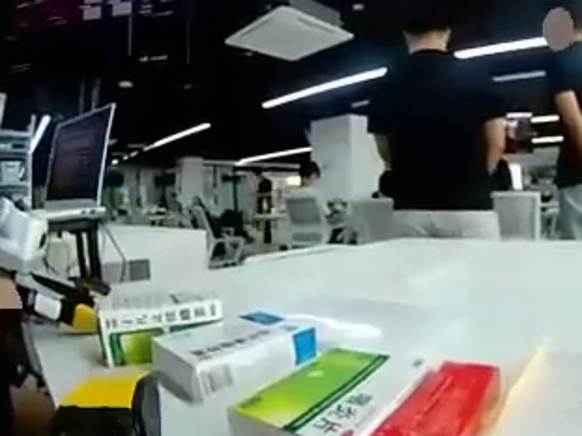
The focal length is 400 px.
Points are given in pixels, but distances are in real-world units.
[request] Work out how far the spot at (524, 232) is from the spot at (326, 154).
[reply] About 10.4ft, straight-line.
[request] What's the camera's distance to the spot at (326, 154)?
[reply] Roughly 16.5ft from the viewpoint.
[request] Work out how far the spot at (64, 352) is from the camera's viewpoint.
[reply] Close to 1.2ft.
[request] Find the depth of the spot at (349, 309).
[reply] About 1.7ft.
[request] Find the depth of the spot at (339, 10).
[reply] Around 11.7ft.
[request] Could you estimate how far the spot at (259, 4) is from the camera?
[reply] I'd say 11.3ft.
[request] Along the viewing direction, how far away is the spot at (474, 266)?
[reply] That's 2.4ft.
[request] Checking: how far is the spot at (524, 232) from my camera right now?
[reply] I'd estimate 7.1ft.
